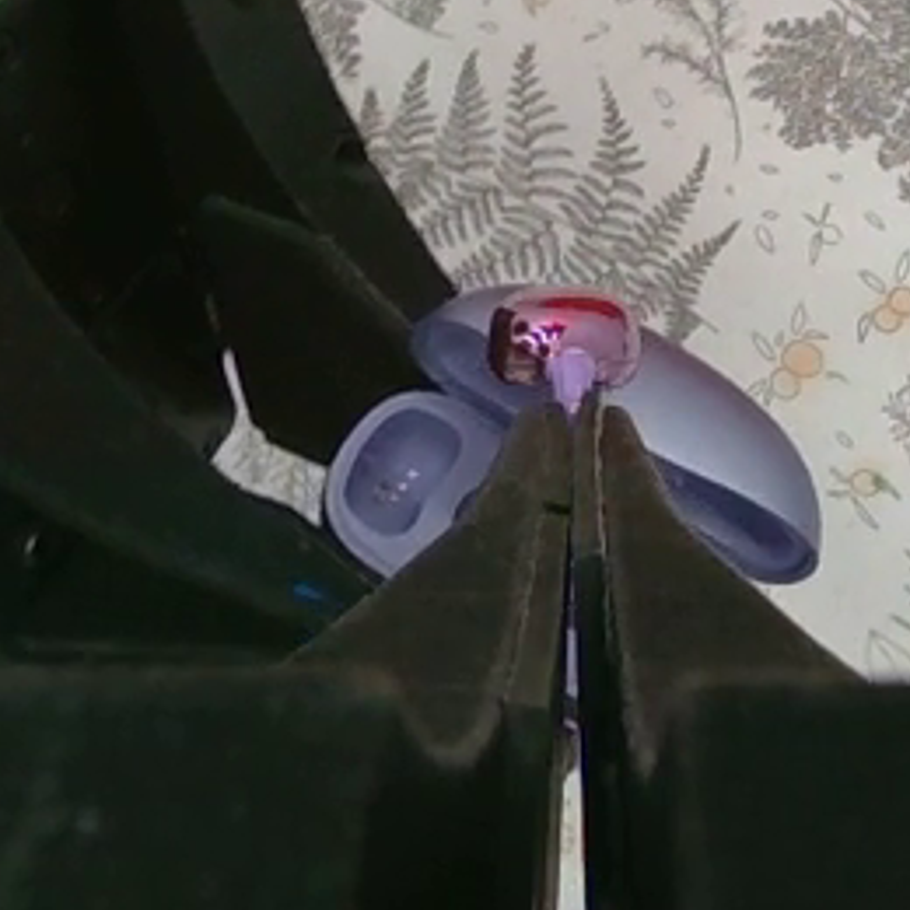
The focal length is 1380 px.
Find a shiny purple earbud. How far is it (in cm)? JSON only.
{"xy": [568, 341], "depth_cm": 15.8}
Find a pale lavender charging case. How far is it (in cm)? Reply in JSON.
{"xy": [414, 463], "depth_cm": 19.2}
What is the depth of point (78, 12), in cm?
17.3
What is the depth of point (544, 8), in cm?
48.0
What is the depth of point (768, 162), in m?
0.454
